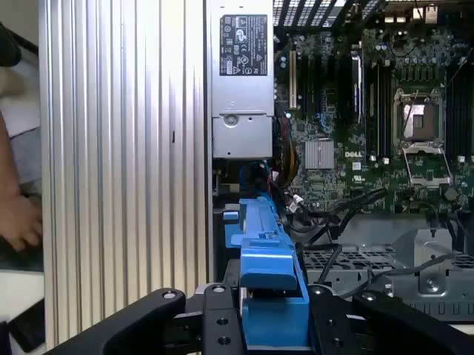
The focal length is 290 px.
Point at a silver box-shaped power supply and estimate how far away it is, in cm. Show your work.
Pixel: (241, 55)
Opposite edges: (210, 79), (272, 78)
Span in the image = sqrt((272 - 210)^2 + (79 - 78)^2) = 62 px
Physical span ≈ 6.5 cm
Distance = focal length * physical span / span in the image = 290 * 6.5 / 62 = 30.4 cm
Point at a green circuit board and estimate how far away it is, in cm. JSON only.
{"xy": [418, 72], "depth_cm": 44.2}
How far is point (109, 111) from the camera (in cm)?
47.3
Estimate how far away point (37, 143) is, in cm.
61.9
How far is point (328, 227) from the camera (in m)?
0.436
